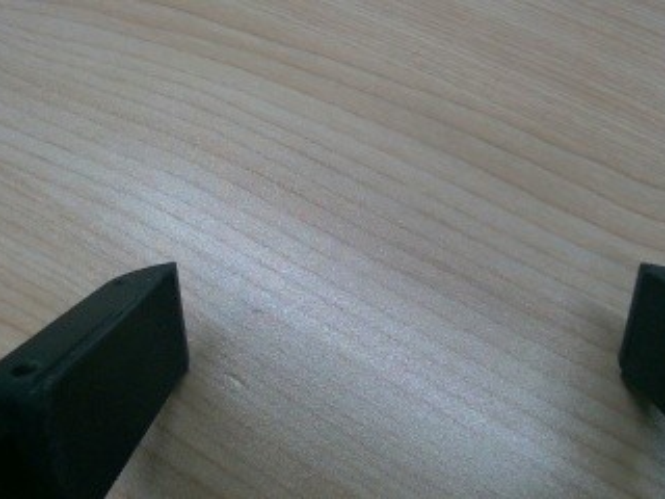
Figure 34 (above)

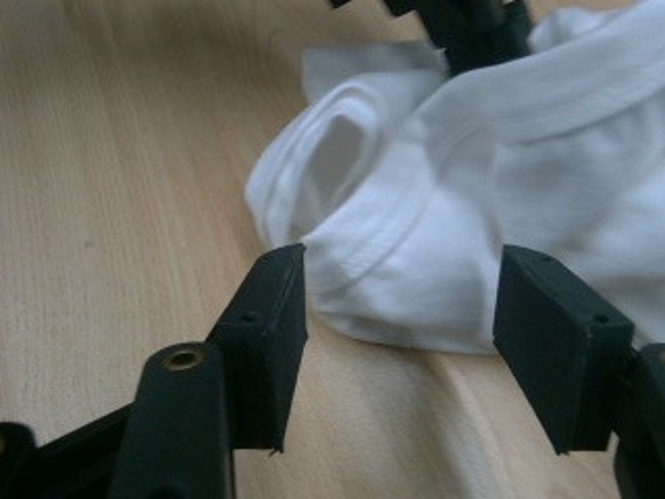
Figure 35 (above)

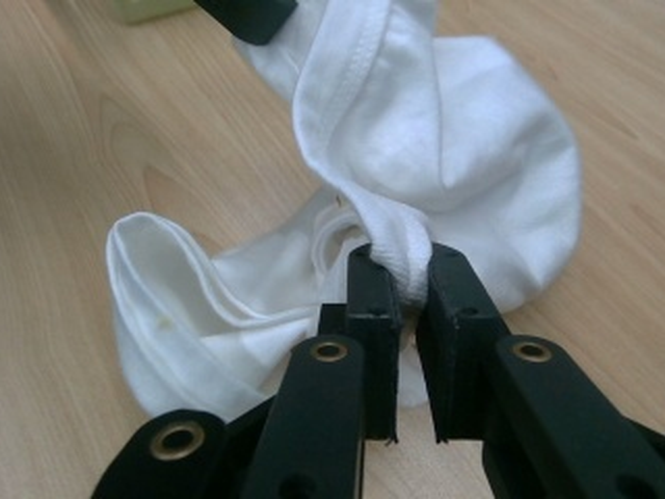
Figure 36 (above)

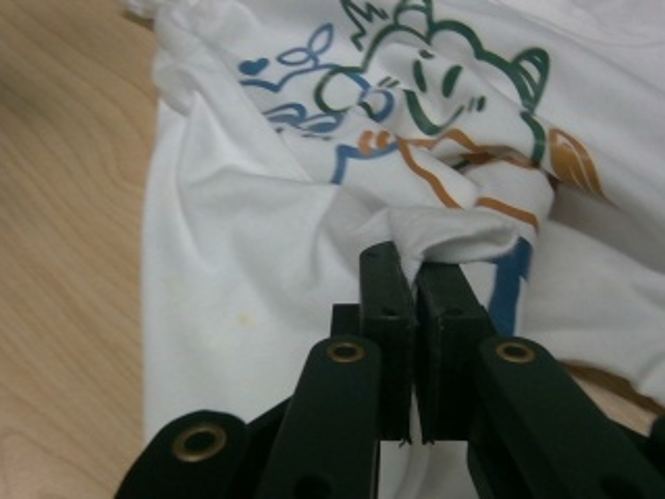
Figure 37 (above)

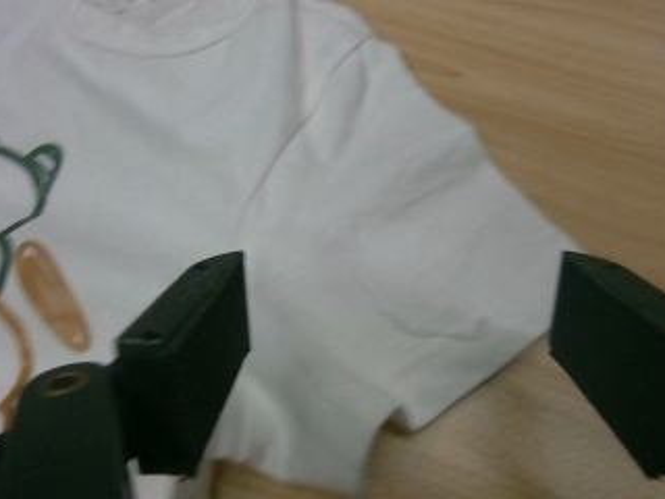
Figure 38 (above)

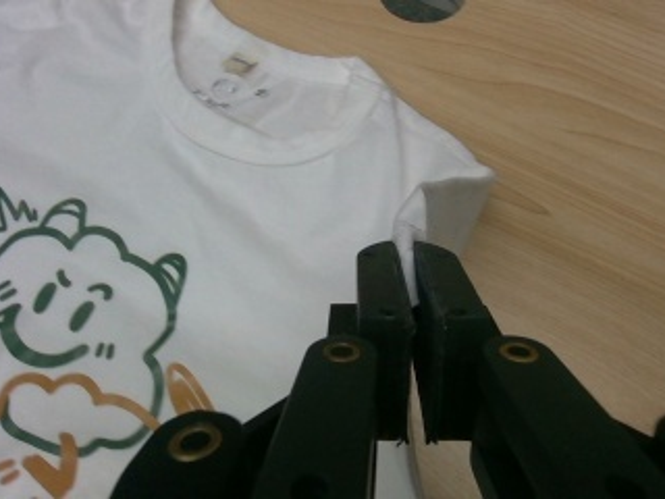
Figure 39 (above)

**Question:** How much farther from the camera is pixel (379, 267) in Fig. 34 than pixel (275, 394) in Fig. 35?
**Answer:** 33 millimetres

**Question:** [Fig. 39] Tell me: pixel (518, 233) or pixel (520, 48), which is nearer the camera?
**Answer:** pixel (518, 233)

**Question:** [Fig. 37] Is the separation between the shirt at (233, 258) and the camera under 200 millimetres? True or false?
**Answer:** true

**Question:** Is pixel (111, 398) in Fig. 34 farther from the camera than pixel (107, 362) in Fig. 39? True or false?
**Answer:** false

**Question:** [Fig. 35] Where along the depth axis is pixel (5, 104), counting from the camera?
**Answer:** 177 millimetres

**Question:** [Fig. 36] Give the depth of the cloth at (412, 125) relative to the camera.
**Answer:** 114 millimetres

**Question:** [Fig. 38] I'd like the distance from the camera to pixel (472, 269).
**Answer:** 142 millimetres

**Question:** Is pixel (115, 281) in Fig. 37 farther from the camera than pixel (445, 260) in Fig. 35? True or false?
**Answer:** true

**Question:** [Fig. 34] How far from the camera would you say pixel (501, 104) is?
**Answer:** 125 millimetres

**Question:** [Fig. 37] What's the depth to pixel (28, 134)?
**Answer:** 227 millimetres

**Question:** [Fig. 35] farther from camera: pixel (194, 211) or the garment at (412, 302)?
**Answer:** pixel (194, 211)

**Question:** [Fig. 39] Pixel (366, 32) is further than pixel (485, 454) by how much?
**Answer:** 173 millimetres

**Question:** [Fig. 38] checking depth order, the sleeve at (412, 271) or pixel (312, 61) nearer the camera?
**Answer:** the sleeve at (412, 271)

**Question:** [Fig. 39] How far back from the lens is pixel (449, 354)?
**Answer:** 73 millimetres

